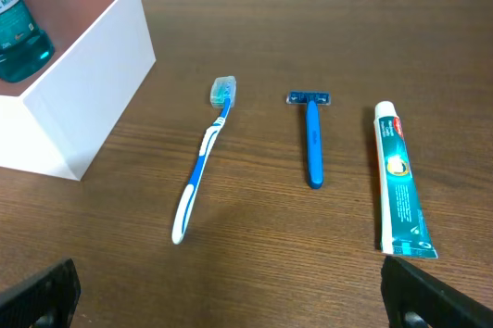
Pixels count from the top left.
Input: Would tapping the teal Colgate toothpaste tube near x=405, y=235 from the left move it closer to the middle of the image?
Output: No.
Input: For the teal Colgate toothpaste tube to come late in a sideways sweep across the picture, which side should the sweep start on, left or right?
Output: Left.
